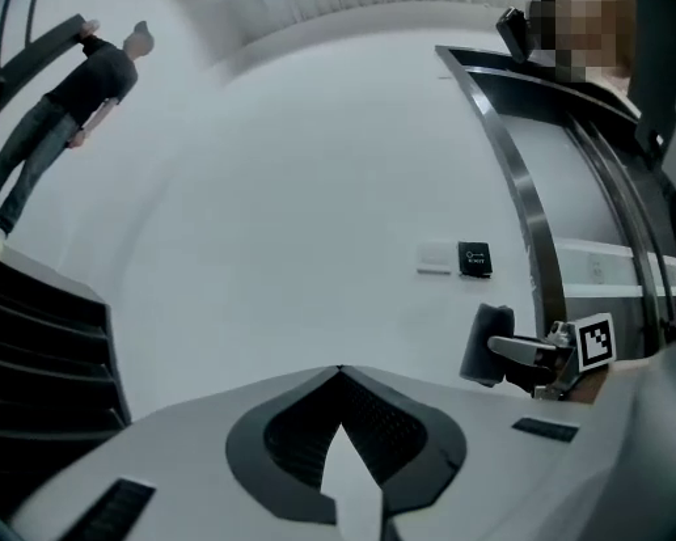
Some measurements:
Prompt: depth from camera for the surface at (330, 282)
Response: 50.6 cm

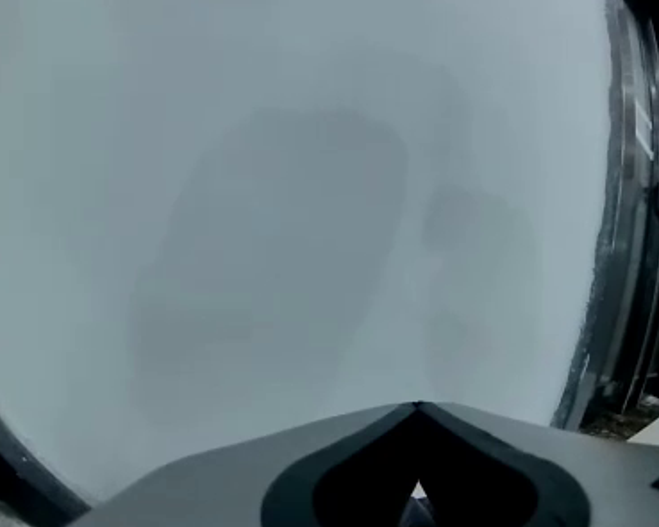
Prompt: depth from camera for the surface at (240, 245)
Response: 24.6 cm

